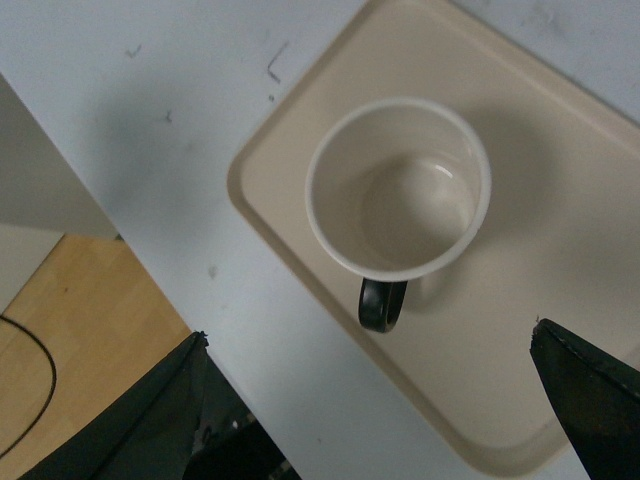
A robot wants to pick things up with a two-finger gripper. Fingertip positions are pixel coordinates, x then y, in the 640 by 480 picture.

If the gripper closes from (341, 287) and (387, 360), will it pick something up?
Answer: No

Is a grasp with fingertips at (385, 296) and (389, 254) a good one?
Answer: Yes

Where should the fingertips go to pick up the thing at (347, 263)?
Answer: [[442, 173], [492, 141]]

